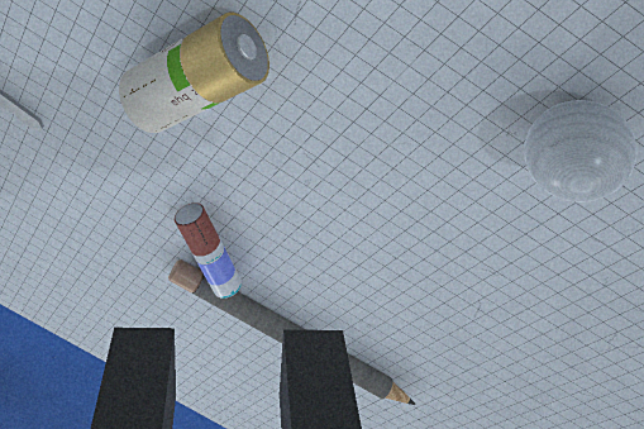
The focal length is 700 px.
**How much left-right adjustment before the fingers are lined up with the ball at [580, 151]?
(1) 10 cm to the right
(2) 10 cm to the left**
1

**Align with the marker at [276, 325]: left or right?
(1) right
(2) left**
1

**I want to know the distance between the gripper fingertips and the battery at [195, 74].
(1) 12 cm
(2) 24 cm**
1

